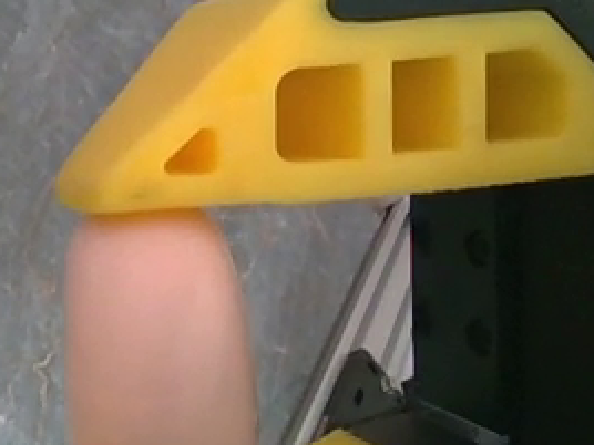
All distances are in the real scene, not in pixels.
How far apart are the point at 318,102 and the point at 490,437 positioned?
0.09 m

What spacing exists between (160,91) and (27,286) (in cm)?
36.3

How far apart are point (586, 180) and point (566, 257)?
13 mm

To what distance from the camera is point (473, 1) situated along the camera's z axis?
9.9cm

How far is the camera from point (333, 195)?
3.86 inches

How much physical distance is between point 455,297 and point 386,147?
0.07 m

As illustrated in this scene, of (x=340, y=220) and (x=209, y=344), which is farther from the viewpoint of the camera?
(x=340, y=220)

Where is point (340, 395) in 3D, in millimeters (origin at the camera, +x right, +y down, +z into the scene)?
(29, 117, 599)

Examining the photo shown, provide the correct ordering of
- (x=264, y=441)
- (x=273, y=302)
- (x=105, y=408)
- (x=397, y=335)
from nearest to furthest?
(x=105, y=408)
(x=264, y=441)
(x=273, y=302)
(x=397, y=335)

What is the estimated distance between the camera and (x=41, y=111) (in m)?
0.50

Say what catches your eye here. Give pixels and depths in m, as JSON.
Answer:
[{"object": "pink charging case", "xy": [167, 421], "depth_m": 0.087}]

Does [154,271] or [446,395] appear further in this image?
[446,395]

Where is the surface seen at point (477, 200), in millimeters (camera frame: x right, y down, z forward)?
(31, -4, 152)

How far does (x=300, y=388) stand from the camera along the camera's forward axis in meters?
0.58

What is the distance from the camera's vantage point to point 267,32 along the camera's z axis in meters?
0.09

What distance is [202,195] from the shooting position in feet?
0.31

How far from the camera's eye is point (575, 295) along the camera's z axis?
140 millimetres

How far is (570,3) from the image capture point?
0.10 metres
